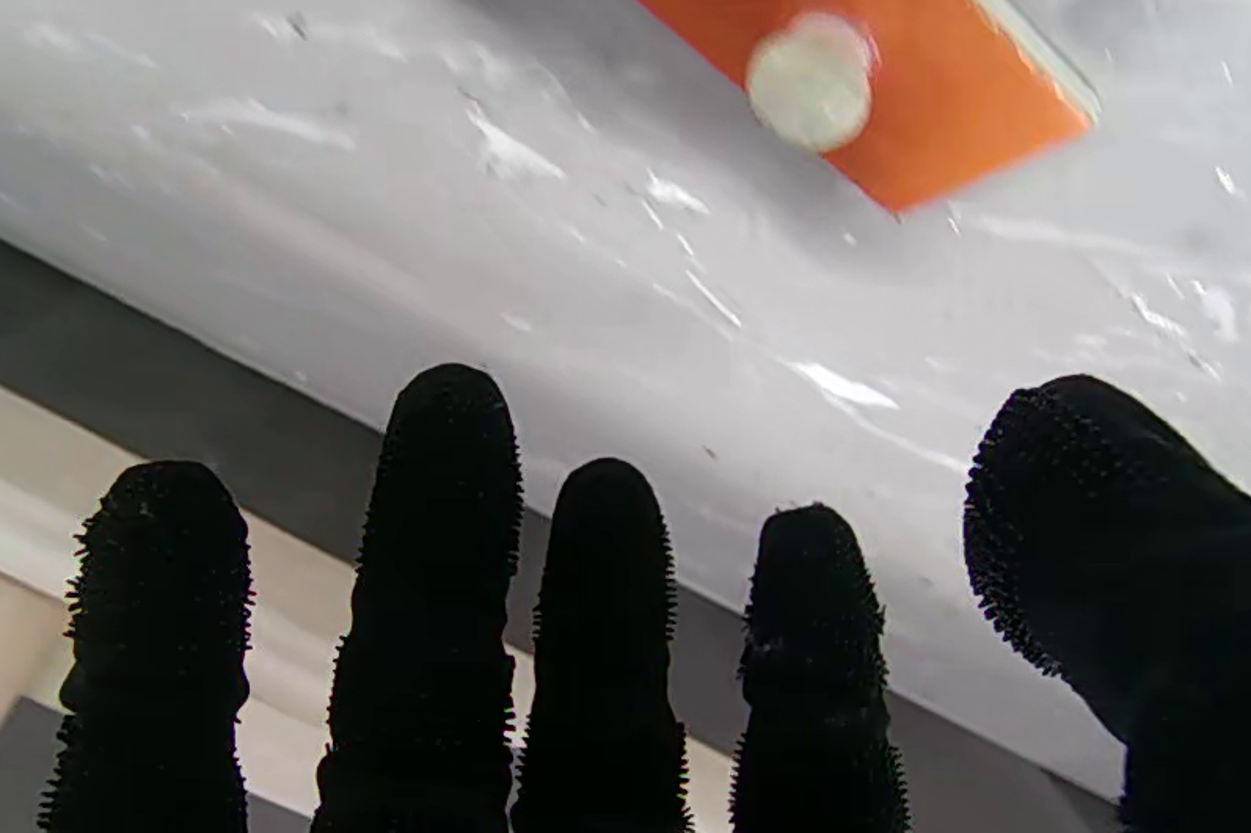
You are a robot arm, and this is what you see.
Where along the depth axis is the white knob at pixel x=810, y=61, counting from the camera? Give it in cm.
=> 9.7cm
Would you mind estimating how wide the white knob at pixel x=810, y=61 is? Give it in cm.
=> 1.4cm
